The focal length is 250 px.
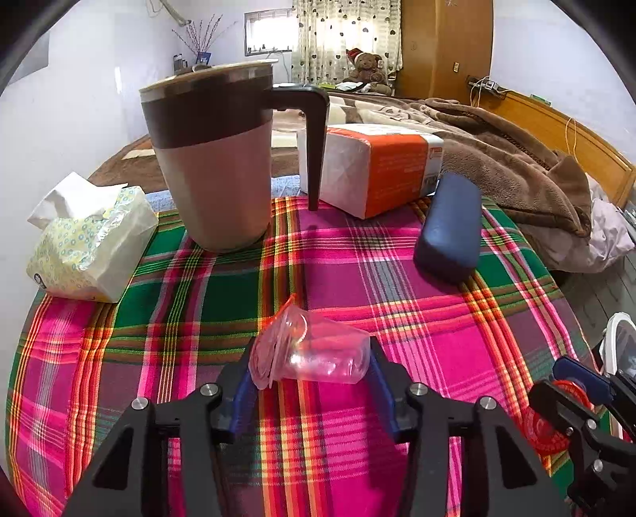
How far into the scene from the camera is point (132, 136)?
1.12 m

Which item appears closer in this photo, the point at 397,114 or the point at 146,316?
the point at 146,316

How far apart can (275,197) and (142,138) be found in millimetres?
714

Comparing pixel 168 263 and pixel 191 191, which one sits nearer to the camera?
pixel 191 191

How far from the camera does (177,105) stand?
0.278 ft

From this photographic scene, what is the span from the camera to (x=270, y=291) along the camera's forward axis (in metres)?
0.15

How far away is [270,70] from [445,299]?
0.18 m

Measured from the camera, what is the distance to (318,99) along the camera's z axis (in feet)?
0.36

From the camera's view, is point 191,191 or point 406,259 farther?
point 406,259

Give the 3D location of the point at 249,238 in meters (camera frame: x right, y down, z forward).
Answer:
(-0.049, -0.031, 0.175)

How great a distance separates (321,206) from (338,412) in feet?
0.54

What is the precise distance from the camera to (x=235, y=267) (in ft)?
0.54

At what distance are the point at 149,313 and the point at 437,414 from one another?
0.17 m

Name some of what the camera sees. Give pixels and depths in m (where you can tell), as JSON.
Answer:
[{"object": "blue glasses case", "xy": [449, 226]}, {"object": "orange-and-white box", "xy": [378, 167], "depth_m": 0.158}, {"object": "clear plastic jelly cup", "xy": [318, 350]}, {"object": "brown lidded mug", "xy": [218, 158], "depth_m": 0.117}, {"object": "plaid tablecloth", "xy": [357, 278], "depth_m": 0.159}, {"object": "tissue pack", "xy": [87, 242]}]

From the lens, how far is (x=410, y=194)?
205 mm

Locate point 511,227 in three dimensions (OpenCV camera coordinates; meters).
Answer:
(0.219, -0.058, 0.205)

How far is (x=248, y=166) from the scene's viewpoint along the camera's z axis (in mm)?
132

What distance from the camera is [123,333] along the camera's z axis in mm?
125
